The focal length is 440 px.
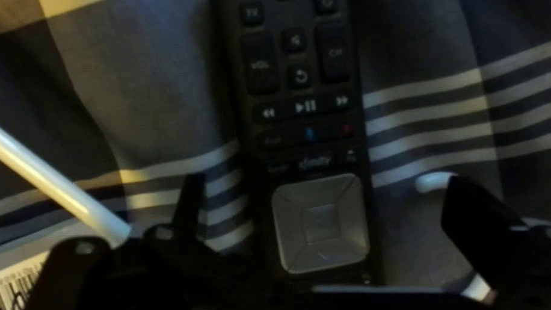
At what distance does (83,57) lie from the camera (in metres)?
0.147

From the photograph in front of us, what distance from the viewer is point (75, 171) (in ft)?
0.520

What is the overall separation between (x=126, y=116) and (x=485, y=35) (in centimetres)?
13.8

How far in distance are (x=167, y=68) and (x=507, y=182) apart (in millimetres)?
140

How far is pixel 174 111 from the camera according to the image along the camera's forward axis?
0.511 feet

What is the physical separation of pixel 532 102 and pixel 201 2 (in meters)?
0.132

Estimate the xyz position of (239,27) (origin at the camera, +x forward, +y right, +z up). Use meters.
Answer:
(0.152, -0.013, 0.044)

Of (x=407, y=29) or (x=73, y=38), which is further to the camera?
(x=407, y=29)

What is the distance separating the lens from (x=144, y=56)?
0.492 feet

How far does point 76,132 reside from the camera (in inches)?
6.16

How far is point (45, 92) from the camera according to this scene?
0.151 meters

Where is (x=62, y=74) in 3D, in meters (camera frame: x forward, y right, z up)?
(0.150, -0.075, 0.028)

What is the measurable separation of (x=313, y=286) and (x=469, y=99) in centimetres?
9.3

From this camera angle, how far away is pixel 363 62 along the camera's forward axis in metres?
0.171

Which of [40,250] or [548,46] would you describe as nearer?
[40,250]

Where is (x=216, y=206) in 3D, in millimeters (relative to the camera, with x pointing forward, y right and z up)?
(164, -22, -19)

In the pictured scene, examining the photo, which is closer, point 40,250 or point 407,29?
point 40,250

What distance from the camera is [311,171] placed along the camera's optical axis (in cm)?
16.0

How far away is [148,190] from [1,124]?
0.057 metres

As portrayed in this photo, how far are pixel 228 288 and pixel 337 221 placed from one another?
83 millimetres

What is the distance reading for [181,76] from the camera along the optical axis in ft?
0.507
